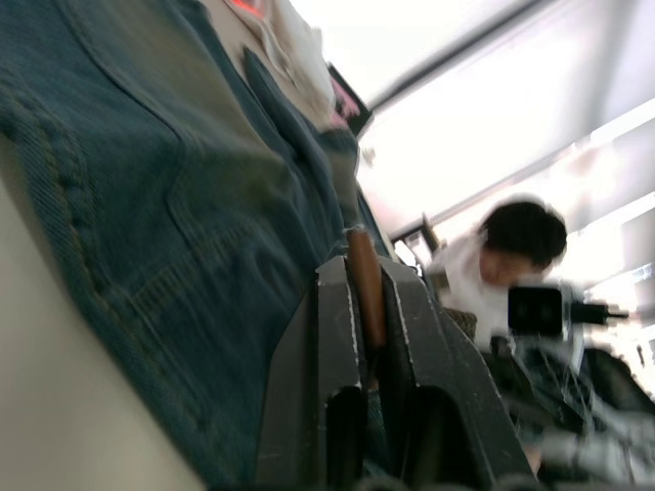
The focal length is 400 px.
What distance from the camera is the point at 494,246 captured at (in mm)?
989

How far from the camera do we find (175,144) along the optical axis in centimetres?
19.1

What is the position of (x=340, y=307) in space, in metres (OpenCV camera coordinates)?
(0.003, 0.011, 0.071)

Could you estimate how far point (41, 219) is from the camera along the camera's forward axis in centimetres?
11.9

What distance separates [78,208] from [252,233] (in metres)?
0.10

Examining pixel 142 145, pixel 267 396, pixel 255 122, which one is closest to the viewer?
pixel 267 396

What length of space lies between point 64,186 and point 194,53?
205mm

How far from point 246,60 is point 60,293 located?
1.202 feet

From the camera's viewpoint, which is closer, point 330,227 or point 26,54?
point 26,54

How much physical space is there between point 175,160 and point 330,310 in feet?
0.47

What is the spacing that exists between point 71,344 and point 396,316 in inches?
3.69

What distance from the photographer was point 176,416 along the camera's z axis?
0.13 metres

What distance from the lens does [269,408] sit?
0.196ft

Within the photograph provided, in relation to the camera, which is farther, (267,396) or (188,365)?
(188,365)

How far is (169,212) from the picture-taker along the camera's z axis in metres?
0.17

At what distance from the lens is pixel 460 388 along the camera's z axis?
0.06 metres

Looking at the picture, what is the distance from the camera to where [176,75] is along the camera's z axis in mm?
243

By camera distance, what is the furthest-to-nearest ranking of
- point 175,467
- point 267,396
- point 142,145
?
point 142,145 > point 175,467 > point 267,396

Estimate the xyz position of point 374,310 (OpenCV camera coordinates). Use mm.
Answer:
(9, 12, 75)

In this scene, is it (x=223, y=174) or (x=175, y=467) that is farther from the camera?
(x=223, y=174)

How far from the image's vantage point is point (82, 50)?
175 millimetres

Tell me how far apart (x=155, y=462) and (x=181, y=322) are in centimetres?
4.7

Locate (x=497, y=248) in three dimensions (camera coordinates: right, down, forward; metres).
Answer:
(0.428, 0.011, 0.986)
